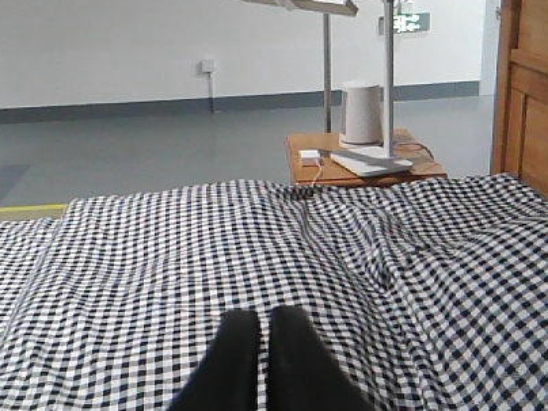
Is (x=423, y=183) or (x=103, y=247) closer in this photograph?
(x=103, y=247)

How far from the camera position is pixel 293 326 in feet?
0.387

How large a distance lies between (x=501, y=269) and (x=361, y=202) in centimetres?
58.3

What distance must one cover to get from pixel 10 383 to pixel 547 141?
1.079 metres

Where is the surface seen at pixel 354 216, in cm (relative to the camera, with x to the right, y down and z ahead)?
(16.2, 2.2, 134.5)

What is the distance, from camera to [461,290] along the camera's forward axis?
0.905 meters

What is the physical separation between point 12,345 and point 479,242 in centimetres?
66.3

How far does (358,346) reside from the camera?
2.776 feet

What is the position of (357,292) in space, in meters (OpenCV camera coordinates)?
(0.125, 0.130, 1.011)

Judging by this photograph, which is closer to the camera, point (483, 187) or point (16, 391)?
point (16, 391)

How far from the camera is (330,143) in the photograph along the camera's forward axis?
204.4cm

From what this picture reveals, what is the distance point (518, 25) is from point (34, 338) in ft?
3.774

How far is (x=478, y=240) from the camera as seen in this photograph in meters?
0.993

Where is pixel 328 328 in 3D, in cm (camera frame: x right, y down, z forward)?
(7.1, 15.9, 87.1)

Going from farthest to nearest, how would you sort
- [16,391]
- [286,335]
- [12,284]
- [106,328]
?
[12,284], [106,328], [16,391], [286,335]

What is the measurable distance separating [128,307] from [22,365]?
0.576 ft

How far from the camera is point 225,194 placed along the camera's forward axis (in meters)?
1.385

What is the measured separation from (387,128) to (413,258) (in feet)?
2.763

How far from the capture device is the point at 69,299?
1011mm

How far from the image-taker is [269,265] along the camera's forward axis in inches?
41.16

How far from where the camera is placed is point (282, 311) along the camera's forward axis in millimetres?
125

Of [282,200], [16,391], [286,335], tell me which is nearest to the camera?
[286,335]

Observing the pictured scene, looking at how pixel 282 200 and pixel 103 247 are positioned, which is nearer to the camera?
pixel 103 247
